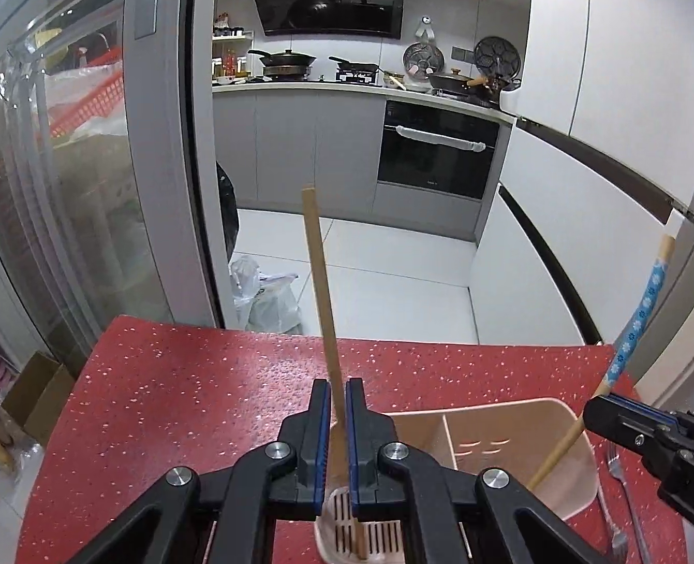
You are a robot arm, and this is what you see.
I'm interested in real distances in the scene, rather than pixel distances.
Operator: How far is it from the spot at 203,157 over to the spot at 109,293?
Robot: The spot at 203,157 and the spot at 109,293 sit about 38.4 cm from each other.
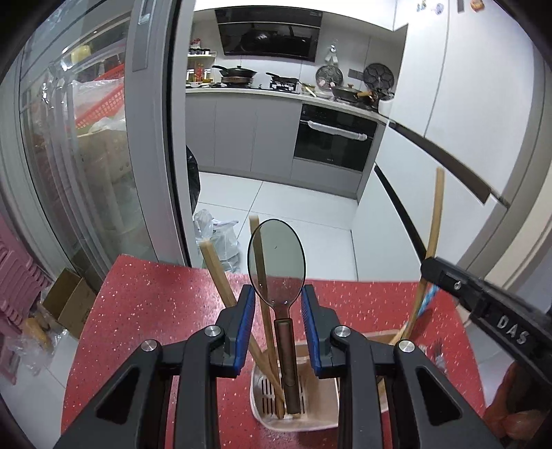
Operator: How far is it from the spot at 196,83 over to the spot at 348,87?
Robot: The spot at 196,83 and the spot at 348,87 sit about 140.4 cm from each other.
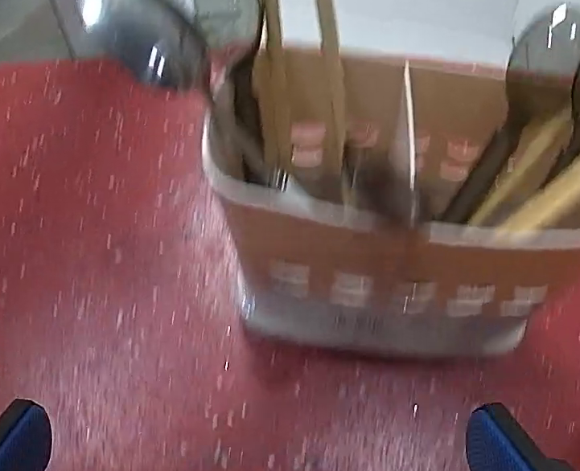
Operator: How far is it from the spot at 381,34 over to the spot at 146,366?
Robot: The spot at 381,34 and the spot at 146,366 sit about 126.9 cm from each other.
